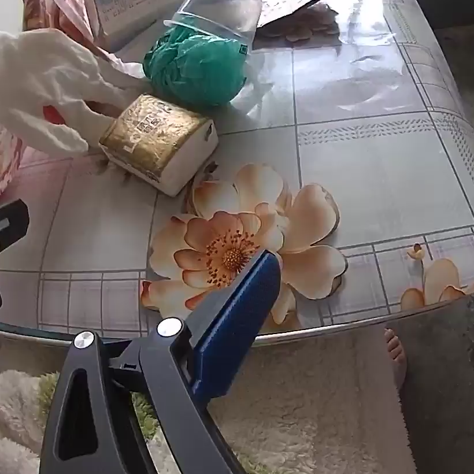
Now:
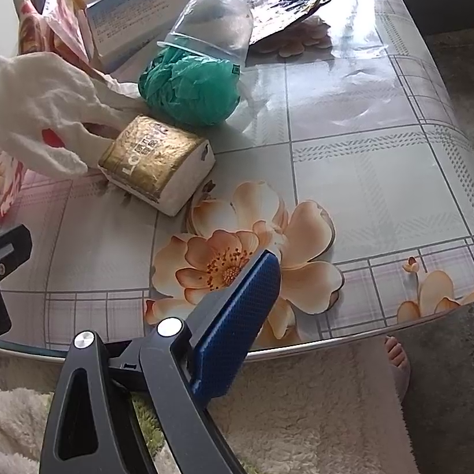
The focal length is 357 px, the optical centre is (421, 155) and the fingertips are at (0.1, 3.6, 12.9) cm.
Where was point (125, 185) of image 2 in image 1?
[125, 163]
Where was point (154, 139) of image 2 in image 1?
[157, 118]
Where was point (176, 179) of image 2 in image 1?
[178, 158]
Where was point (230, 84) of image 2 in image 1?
[236, 64]
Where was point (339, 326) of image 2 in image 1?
[341, 312]
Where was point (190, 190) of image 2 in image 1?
[192, 170]
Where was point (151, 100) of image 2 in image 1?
[155, 80]
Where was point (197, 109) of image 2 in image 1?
[202, 89]
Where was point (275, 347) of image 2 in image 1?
[274, 333]
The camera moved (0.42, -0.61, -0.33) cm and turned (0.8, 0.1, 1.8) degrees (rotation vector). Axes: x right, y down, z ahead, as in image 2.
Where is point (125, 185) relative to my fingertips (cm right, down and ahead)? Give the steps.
Match in image 1: (125, 163)
Lens distortion: too large to triangulate
Estimated depth ≈ 17.6 cm
Right of the camera ≈ -19.8 cm
Down from the camera ≈ 2.0 cm
Offset = (right, down, depth) − fingertips = (-19.8, 2.0, 17.6) − (0.1, 3.6, 12.9) = (-19.9, -1.6, 4.7) cm
Between the fingers? no
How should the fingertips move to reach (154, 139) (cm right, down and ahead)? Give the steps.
Match in image 1: (157, 118)
Lens distortion: too large to triangulate
Estimated depth ≈ 19.1 cm
Right of the camera ≈ -18.1 cm
Down from the camera ≈ -1.1 cm
Offset = (right, down, depth) − fingertips = (-18.1, -1.1, 19.1) − (0.1, 3.6, 12.9) = (-18.2, -4.7, 6.2) cm
Between the fingers? no
